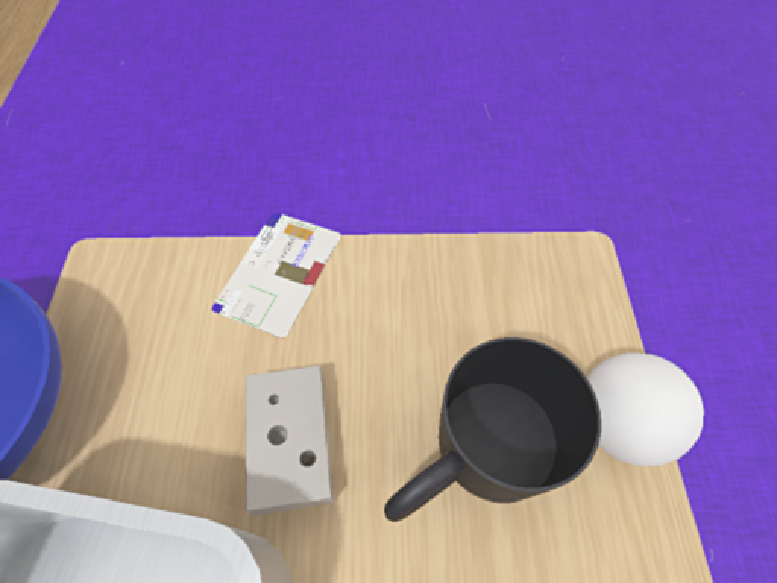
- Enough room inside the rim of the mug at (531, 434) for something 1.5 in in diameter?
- yes
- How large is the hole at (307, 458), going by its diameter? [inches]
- 0.3 in
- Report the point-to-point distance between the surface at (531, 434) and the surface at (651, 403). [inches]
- 2.7 in
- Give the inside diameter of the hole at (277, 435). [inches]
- 0.4 in
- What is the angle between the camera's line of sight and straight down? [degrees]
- 30°
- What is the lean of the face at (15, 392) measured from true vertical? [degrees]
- 90°
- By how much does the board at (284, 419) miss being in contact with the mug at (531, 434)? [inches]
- 1.1 in
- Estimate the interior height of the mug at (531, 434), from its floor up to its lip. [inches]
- 2.2 in
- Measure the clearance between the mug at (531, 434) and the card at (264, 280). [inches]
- 4.2 in
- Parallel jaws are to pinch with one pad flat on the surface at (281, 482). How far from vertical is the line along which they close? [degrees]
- 0°
